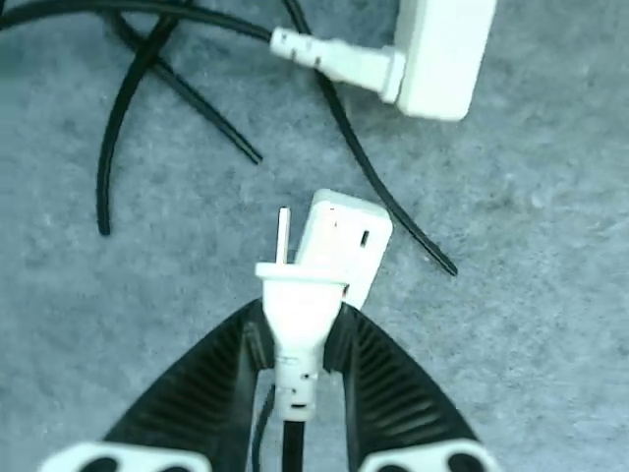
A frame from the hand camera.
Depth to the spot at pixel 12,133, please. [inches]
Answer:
6 in.
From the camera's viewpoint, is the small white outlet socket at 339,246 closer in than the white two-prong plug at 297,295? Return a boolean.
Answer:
False
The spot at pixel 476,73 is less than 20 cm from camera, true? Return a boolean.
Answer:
True
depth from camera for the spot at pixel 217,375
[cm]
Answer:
10 cm.
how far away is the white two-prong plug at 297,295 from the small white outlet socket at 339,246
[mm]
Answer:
34 mm.
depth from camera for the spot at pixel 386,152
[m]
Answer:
0.16 m.
